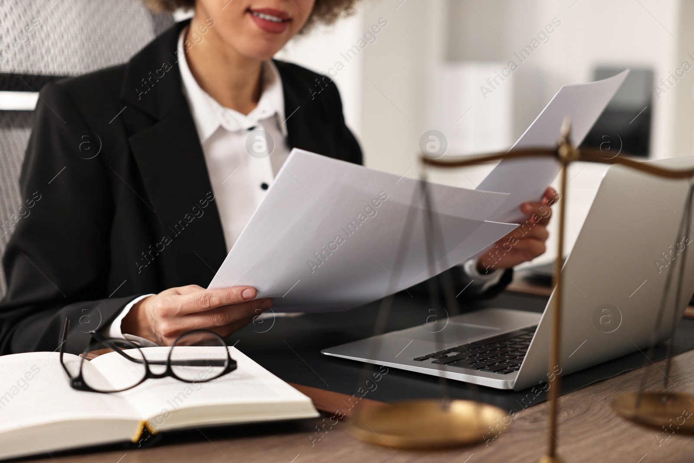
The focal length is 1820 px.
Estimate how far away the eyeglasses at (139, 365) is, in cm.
167.6
